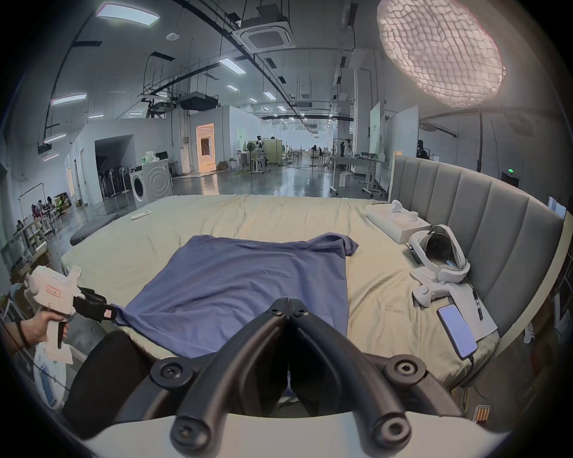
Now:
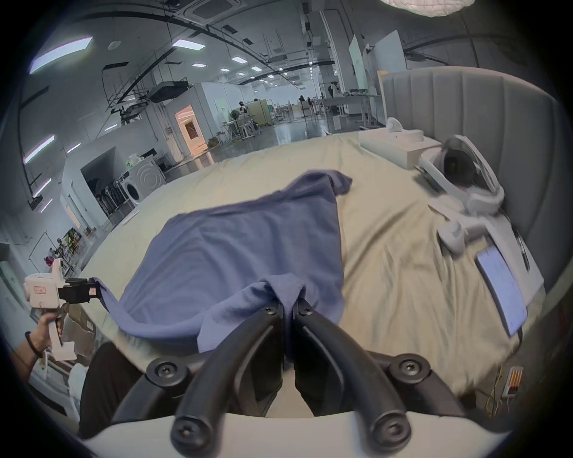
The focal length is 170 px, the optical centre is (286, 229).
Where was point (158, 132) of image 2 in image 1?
[176, 137]
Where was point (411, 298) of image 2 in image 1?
[391, 328]
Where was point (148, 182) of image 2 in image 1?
[157, 184]
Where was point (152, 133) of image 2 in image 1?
[170, 136]
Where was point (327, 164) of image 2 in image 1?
[339, 227]
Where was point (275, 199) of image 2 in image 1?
[300, 247]
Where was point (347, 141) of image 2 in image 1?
[354, 209]
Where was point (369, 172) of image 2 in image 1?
[369, 241]
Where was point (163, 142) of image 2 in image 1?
[177, 149]
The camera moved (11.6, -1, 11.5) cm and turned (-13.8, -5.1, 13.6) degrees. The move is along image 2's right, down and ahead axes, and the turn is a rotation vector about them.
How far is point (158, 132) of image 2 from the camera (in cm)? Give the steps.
Match in image 1: (176, 137)
Lens distortion: too large to triangulate
Depth: about 502.2 cm
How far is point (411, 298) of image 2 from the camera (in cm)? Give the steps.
Match in image 1: (391, 328)
Lens distortion: too large to triangulate
Depth: about 17.1 cm
